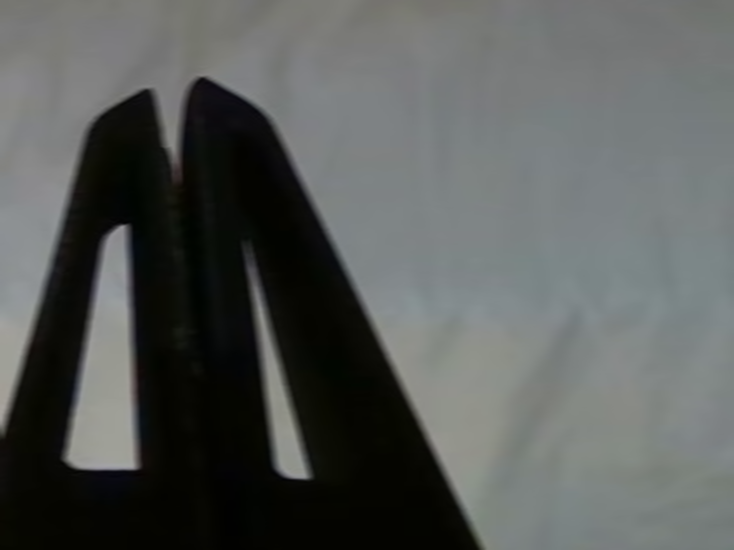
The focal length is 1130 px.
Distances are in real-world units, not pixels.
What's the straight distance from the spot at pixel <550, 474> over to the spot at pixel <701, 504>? ~2.1 in
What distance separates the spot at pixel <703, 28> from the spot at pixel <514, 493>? ~6.6 in
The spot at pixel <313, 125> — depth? ~14.4 in
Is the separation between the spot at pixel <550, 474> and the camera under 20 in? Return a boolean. true
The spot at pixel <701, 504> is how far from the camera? ~16.4 in
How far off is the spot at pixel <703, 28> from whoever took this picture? ~16.3 in
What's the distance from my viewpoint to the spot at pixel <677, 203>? ~15.0 in
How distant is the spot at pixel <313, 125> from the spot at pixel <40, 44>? ~3.8 in
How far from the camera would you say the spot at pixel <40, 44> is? ~14.4 in
